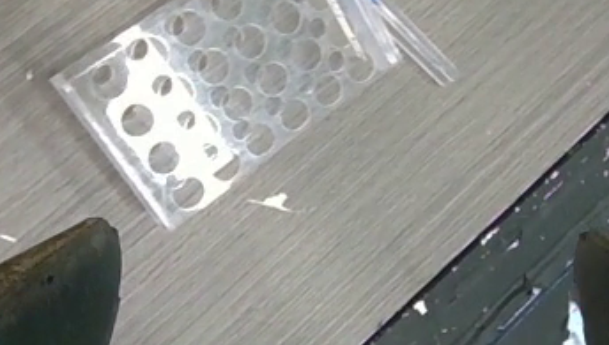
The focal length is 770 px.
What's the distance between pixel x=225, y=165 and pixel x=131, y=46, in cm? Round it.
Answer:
Straight line: 6 cm.
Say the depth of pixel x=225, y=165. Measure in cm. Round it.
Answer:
I'd estimate 34 cm.
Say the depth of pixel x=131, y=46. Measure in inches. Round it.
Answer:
It's 13 in away.
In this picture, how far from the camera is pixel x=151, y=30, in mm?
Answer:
I'd estimate 331 mm.
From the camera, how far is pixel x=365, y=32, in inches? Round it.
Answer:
13 in, roughly.
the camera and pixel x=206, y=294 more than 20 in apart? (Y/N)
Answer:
N.
